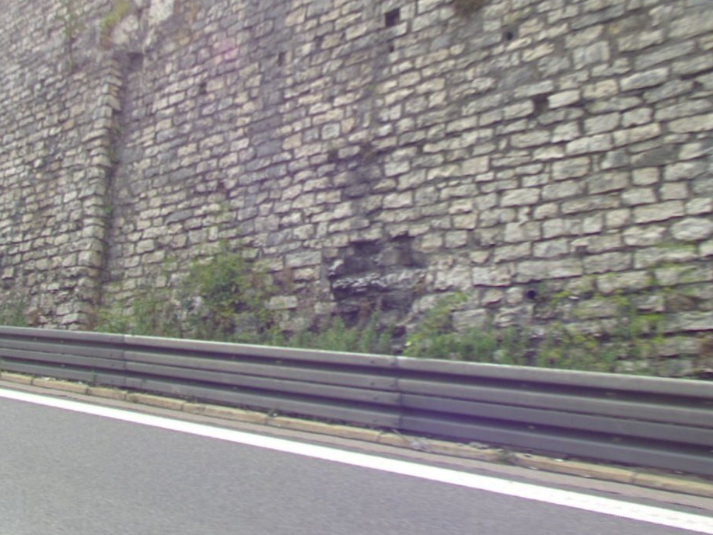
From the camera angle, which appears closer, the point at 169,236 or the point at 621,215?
the point at 621,215

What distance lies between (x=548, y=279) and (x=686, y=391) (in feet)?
6.67

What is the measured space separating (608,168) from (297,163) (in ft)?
12.3

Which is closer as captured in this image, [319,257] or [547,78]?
[547,78]

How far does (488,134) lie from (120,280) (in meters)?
5.92

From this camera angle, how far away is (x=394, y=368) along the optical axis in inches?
276

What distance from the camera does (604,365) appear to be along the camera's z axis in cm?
691

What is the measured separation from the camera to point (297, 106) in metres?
9.69

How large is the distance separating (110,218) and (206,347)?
13.3ft

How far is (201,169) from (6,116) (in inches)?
211

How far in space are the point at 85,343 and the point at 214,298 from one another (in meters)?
1.89

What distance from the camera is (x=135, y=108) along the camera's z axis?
11897 millimetres

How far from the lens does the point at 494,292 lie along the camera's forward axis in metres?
7.62

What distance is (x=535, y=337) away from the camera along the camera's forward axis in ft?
23.0

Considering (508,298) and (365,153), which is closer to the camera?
(508,298)

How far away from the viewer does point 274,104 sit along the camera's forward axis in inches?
392

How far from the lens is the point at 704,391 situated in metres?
5.51

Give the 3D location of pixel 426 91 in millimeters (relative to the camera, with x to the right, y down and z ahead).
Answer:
(753, -1878, 8566)

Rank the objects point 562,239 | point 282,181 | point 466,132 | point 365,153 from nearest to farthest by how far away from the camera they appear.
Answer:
point 562,239 < point 466,132 < point 365,153 < point 282,181

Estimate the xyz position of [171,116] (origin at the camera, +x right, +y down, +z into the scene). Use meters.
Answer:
(-2.73, -2.16, 11.21)

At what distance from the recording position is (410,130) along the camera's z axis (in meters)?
8.66

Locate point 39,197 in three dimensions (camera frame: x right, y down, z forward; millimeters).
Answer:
(-5183, -1119, 12257)

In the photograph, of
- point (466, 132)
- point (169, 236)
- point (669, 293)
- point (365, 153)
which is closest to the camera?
point (669, 293)
